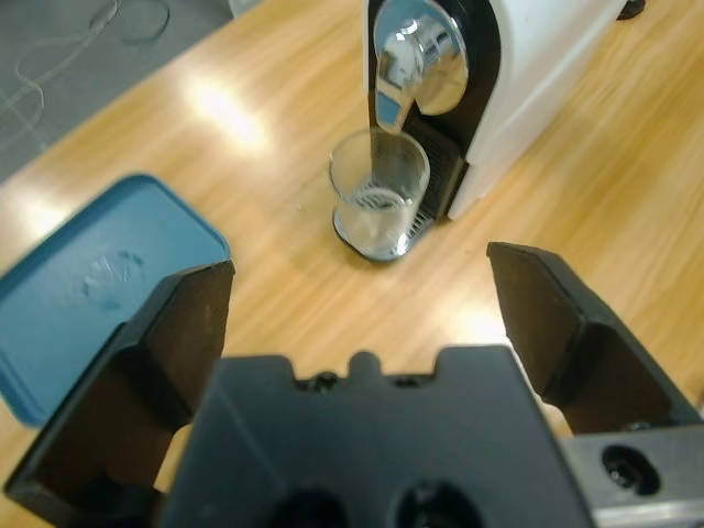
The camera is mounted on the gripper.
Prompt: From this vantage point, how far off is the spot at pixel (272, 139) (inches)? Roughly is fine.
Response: 15 in or so.

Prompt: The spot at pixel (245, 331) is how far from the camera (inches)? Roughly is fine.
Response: 12 in or so.

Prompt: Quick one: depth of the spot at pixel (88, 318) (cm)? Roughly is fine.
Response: 31 cm.

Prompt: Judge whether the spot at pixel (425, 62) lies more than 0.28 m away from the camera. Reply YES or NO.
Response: NO

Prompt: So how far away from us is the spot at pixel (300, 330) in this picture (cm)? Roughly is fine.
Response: It's roughly 31 cm from the lens.

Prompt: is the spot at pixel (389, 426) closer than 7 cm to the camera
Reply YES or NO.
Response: YES

